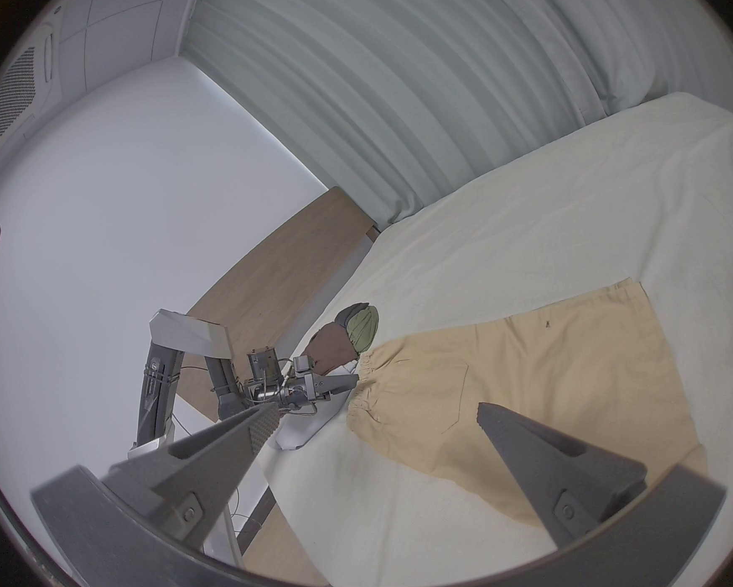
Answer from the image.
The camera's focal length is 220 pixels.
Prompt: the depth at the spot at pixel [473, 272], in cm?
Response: 46.6

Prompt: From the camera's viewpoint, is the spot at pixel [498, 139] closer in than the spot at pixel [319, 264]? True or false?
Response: True.

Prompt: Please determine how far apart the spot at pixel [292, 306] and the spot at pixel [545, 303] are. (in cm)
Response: 103.5

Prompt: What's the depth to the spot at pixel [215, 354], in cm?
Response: 34.5

